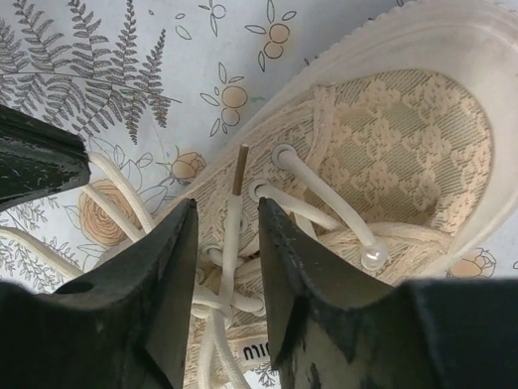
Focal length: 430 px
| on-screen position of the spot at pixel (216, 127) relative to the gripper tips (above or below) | above |
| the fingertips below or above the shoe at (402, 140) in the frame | below |
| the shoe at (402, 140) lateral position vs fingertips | 63 millimetres right |
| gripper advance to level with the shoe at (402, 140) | 21 millimetres |
